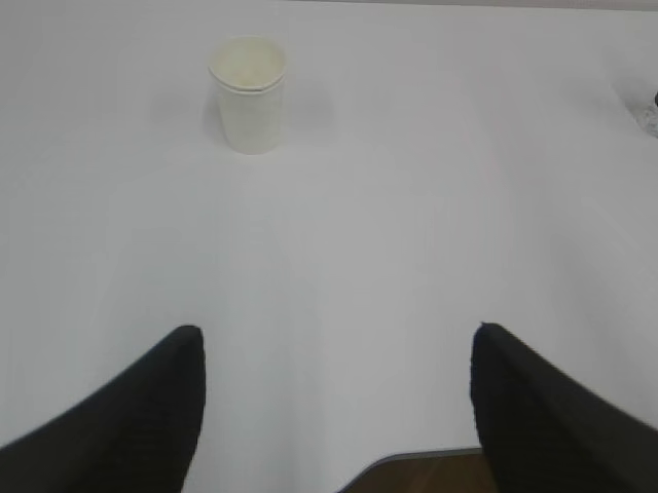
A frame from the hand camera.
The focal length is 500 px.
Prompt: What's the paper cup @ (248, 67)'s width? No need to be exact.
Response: Close to 2 inches.

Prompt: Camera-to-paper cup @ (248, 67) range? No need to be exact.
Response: Roughly 19 inches.

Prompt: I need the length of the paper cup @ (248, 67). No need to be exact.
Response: Around 4 inches, longest side.

